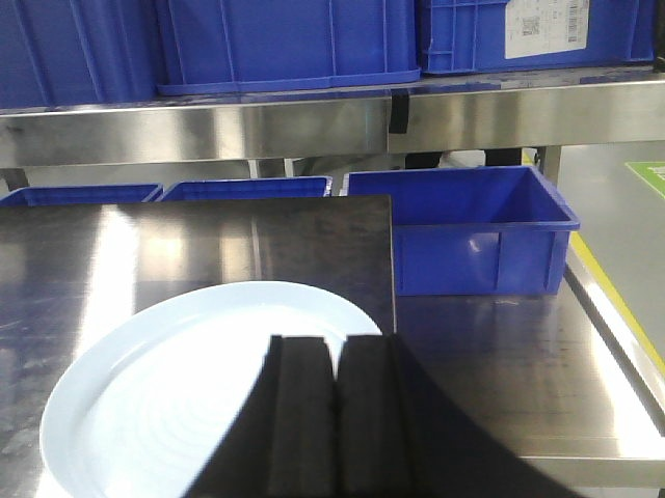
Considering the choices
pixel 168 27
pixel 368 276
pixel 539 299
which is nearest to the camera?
pixel 368 276

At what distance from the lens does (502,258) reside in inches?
40.66

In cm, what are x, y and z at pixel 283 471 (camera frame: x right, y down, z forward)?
(-0.7, 3.5, 7.6)

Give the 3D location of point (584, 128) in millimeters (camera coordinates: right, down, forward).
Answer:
(249, -103, 509)

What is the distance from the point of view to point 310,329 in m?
0.34

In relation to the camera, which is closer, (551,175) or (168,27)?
(168,27)

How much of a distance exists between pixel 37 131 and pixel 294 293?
0.39 m

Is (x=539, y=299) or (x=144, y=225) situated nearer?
(x=144, y=225)

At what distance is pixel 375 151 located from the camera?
0.54 meters

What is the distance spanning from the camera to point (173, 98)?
685 millimetres

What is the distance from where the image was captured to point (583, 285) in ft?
3.64

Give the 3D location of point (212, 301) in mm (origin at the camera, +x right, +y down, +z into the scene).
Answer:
(-84, 49, 362)

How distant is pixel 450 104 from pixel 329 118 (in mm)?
121

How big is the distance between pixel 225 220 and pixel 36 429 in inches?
10.74

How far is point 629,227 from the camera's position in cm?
186.3

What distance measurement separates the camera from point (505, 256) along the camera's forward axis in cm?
102.8

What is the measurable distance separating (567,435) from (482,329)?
10.20 inches

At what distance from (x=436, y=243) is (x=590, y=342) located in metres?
0.34

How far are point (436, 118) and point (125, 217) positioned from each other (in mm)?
346

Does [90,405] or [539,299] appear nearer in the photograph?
[90,405]

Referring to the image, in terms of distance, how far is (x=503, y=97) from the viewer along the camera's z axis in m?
0.50

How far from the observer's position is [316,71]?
0.68 m

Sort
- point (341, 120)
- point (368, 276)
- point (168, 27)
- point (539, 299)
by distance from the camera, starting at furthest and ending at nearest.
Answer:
point (539, 299) > point (168, 27) > point (341, 120) > point (368, 276)
